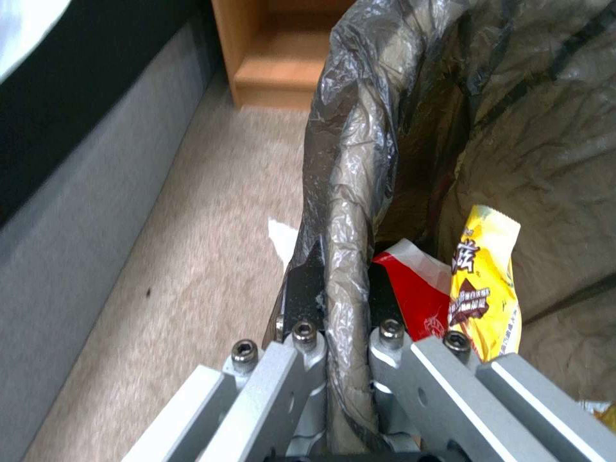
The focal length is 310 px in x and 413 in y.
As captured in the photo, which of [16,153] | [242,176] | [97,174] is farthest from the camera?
[242,176]

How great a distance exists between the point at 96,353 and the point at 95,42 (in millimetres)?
349

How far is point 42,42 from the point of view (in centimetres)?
37.0

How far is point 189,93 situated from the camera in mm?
721

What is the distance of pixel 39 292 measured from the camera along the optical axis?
1.349 ft

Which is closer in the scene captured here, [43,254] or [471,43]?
[471,43]

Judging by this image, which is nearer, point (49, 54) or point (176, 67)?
point (49, 54)

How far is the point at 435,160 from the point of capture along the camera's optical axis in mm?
201

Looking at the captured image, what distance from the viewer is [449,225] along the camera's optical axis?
0.736 ft

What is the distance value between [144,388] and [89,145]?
0.921 feet

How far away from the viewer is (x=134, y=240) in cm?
58.3

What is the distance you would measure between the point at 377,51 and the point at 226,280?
466mm

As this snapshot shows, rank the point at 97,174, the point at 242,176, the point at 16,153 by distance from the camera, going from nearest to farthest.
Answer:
the point at 16,153, the point at 97,174, the point at 242,176

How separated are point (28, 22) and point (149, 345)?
1.117ft

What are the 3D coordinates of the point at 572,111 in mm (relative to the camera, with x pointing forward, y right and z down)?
(167, 143, -49)

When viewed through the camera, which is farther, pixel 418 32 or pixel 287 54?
pixel 287 54

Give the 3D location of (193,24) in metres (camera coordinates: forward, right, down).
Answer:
(0.699, -0.254, -0.351)

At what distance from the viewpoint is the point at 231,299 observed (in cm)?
51.9

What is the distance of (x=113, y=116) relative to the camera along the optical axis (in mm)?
501

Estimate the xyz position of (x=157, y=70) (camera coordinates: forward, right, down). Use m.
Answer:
(0.597, -0.286, -0.233)

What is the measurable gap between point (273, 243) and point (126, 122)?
29.4cm

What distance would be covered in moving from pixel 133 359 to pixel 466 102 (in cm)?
50.9

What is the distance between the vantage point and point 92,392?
1.494ft
